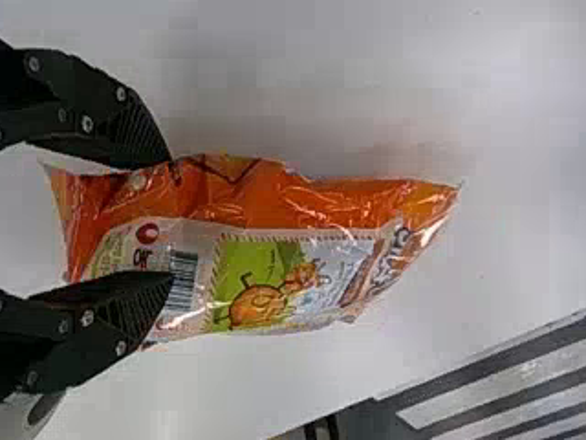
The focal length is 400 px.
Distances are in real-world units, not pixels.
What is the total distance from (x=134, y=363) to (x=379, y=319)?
24.5cm

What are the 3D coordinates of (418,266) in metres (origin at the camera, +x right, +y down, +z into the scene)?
(0.113, 0.042, 0.355)

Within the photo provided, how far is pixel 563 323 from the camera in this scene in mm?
2272

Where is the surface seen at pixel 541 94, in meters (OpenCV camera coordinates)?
(0.160, -0.081, 0.252)

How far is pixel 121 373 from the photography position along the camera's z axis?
0.39 m

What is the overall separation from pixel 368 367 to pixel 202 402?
201mm

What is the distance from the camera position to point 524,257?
0.37 meters

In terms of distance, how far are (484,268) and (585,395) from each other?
3999mm

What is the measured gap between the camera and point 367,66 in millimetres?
259

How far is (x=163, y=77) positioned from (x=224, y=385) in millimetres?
330

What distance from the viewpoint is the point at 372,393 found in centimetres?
54.0

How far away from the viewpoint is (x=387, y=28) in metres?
0.24

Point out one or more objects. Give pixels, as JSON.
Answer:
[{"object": "bag", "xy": [281, 266]}]

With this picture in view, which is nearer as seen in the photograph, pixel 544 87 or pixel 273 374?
pixel 544 87

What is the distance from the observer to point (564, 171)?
30.1 centimetres

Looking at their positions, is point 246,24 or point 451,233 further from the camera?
point 451,233

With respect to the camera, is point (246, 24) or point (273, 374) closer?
point (246, 24)

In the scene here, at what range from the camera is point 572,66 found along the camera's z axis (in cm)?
24.1
